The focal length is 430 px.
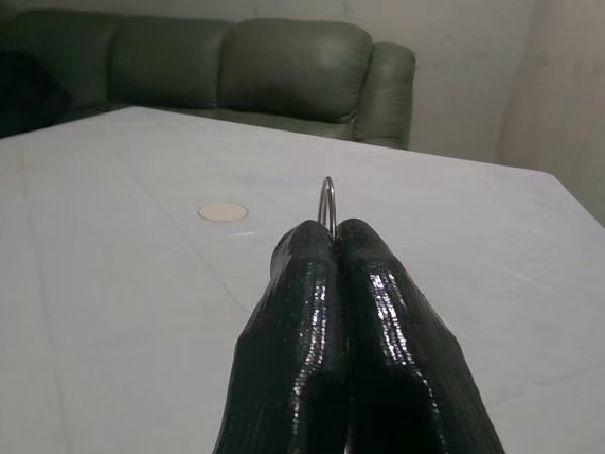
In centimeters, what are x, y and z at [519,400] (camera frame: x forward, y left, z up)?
(23.5, -11.6, -9.3)

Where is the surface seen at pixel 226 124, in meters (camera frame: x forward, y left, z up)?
(0.839, 0.152, 0.202)

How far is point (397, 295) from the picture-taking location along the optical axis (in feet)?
0.22

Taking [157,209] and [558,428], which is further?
[157,209]

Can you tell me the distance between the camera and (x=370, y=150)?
788mm

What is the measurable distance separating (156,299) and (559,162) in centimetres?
97.3

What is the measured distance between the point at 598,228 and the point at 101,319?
50.9 cm

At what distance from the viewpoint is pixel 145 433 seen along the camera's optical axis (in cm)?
18.7

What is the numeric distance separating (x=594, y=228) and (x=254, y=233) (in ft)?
1.26

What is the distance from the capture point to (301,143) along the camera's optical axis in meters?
0.79

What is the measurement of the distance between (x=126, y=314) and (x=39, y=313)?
5.0 cm

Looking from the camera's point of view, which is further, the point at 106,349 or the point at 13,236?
the point at 13,236

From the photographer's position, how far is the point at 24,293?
0.873 feet

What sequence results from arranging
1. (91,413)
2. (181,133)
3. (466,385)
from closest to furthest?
(466,385) → (91,413) → (181,133)

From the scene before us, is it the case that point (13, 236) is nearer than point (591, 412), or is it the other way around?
point (591, 412)

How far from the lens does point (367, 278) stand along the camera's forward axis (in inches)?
2.80

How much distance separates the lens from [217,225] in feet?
1.27

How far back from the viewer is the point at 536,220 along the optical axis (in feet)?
1.61

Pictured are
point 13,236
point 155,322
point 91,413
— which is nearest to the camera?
point 91,413

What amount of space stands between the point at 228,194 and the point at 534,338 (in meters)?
0.31

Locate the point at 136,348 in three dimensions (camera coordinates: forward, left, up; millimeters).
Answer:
(234, 91, -66)

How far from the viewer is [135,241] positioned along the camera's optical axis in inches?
13.58

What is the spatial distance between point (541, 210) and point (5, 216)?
566mm
